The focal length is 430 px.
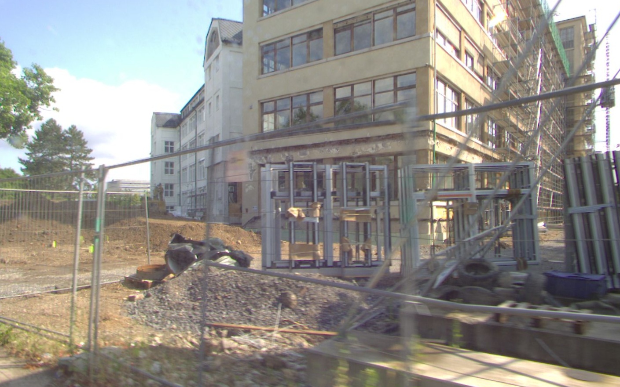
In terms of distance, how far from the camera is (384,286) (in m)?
9.56

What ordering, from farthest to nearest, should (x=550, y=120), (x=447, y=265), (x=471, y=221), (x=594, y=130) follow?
(x=594, y=130) → (x=550, y=120) → (x=471, y=221) → (x=447, y=265)

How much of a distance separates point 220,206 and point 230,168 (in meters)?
3.78

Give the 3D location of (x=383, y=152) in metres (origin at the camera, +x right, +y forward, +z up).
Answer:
(4.00, 24.19, 2.18)

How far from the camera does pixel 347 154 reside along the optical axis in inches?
1003

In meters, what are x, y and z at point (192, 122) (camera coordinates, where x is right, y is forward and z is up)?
(-19.73, 71.07, 11.33)

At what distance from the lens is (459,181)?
9.35 metres

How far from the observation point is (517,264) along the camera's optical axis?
30.4 feet

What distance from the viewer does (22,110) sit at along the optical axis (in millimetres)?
20487

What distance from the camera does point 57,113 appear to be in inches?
887

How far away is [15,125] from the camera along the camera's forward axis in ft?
66.7

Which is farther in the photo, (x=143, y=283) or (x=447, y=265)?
(x=143, y=283)

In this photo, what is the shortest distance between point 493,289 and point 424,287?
208 cm

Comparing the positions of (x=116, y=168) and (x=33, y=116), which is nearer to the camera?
(x=116, y=168)

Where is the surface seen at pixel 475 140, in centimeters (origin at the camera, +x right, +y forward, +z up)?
(1214, 3288, 374)

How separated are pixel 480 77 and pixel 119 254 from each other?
50.8 ft

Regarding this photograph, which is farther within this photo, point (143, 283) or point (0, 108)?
point (0, 108)

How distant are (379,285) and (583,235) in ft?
12.7

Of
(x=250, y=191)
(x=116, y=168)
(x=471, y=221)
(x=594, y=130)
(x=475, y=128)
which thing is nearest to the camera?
(x=116, y=168)

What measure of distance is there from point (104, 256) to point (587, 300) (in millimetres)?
14851

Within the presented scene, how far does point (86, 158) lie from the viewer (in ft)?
250

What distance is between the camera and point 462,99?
3239 mm

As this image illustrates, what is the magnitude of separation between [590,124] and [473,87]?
7197 cm
